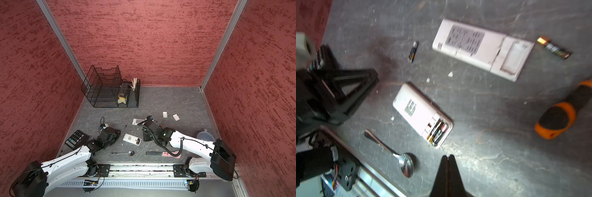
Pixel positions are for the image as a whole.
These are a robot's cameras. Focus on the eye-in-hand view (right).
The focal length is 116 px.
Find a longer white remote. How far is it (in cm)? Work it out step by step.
Location: (481, 48)
Opposite edges: (438, 29), (524, 62)
Size in pixels = sqrt((524 - 438)^2 + (62 - 29)^2) = 92 px
Real size ≈ 15.1 cm
Depth = focal length * real size / size in pixels = 116 * 15.1 / 92 = 19.0 cm
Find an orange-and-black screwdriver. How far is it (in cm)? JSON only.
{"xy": [563, 112], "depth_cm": 13.5}
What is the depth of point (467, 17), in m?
0.21
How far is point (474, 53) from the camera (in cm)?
18.4
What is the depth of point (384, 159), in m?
0.26
